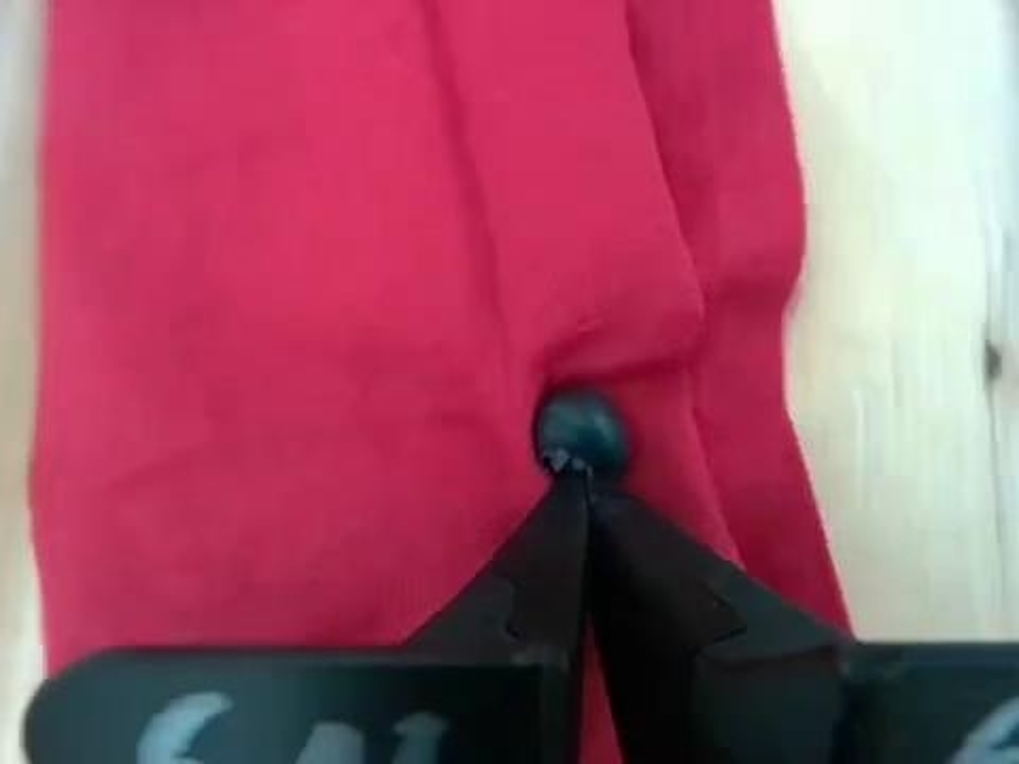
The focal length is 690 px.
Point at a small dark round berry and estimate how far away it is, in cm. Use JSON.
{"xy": [578, 433], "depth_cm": 11.1}
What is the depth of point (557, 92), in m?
0.128
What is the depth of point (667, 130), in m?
0.127
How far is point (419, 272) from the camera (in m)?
0.125
